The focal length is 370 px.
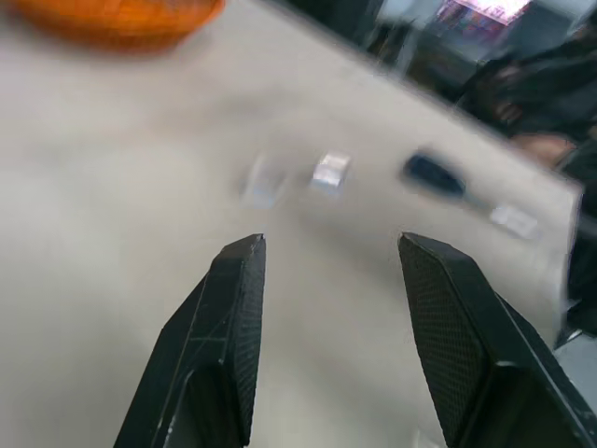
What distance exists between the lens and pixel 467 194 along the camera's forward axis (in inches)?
16.08

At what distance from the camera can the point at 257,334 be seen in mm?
80

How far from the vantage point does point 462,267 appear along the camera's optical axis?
73 mm

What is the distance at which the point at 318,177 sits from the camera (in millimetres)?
334

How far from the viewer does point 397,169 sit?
395 mm

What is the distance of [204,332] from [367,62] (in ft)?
2.115

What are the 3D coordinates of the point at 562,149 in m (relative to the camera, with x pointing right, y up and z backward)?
(0.625, 0.179, -0.854)

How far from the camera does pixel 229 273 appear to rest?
0.074m

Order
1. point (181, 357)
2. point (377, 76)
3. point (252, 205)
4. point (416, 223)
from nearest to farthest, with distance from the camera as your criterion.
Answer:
point (181, 357) → point (252, 205) → point (416, 223) → point (377, 76)

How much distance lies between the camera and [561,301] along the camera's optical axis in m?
0.337

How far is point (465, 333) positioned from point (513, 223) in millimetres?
397

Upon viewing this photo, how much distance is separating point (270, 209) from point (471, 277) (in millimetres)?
224

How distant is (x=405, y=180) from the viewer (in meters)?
0.384

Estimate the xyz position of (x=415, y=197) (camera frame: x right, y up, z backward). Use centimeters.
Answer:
(11.8, 2.8, -36.9)

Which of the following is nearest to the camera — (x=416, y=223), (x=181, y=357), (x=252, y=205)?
(x=181, y=357)

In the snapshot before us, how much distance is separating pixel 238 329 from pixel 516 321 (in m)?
0.048

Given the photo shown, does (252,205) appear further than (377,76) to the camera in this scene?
No

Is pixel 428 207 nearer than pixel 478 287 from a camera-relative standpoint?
No

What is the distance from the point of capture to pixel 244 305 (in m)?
0.070

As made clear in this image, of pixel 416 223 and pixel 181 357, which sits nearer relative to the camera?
pixel 181 357

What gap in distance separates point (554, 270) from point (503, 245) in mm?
59

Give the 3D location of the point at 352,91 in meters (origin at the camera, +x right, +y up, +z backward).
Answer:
(0.075, 0.186, -0.510)
